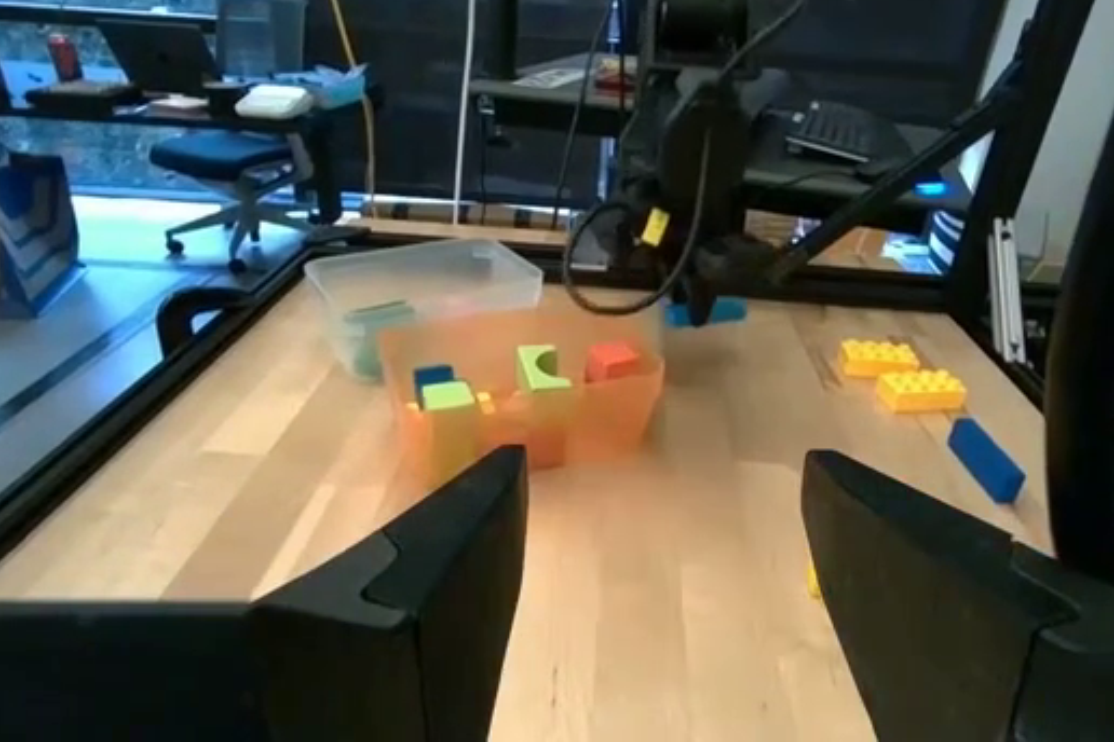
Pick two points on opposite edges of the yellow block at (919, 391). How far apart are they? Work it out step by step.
True size ≈ 7.0 cm
Edges: (877, 391), (963, 391)
Size in pixels = 963 - 877 = 86 px
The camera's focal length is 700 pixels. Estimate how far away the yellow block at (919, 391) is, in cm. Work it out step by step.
Distance from the camera = focal length · true size / size in pixels = 700 · 7.0 / 86 = 57.0 cm
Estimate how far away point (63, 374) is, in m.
2.27
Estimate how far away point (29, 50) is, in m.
2.37
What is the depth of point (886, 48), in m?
3.19
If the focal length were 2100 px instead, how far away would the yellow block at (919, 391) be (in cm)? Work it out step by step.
Distance from the camera = focal length · true size / size in pixels = 2100 · 7.0 / 86 = 170.9 cm
